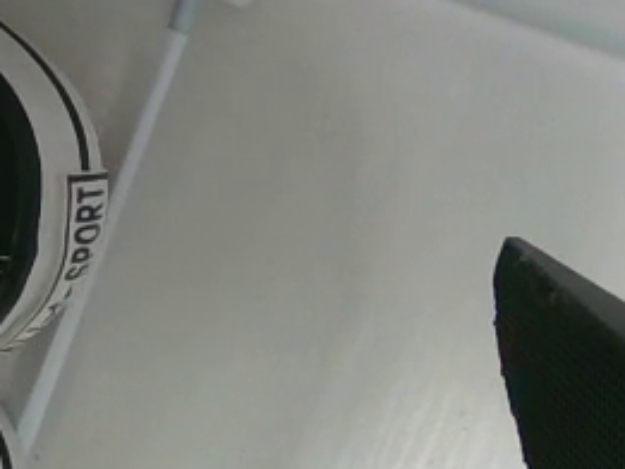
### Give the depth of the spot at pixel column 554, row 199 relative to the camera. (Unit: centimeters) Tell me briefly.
I'd estimate 19.4 cm.

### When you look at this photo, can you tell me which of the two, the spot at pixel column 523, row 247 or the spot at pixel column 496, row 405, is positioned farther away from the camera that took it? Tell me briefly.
The more distant is the spot at pixel column 496, row 405.

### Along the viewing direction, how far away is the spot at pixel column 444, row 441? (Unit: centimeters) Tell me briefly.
20.0 cm, roughly.

